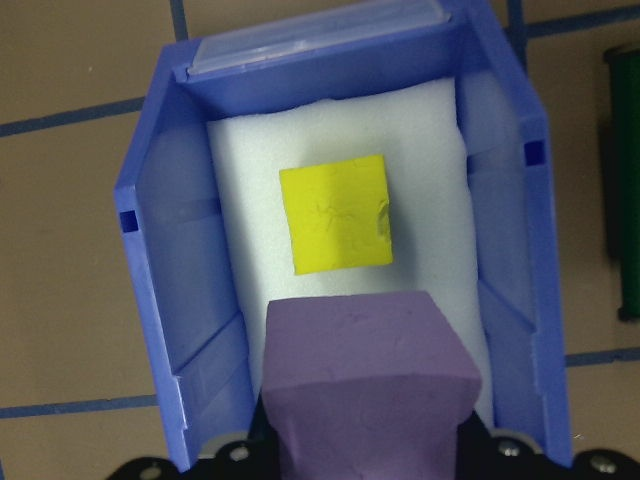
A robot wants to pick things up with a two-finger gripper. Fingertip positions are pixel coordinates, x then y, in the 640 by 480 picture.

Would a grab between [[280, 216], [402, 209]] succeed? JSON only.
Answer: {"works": true}

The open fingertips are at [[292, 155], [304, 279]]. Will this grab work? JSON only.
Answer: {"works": true}

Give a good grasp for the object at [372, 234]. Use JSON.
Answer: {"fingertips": [[278, 221], [406, 203]]}

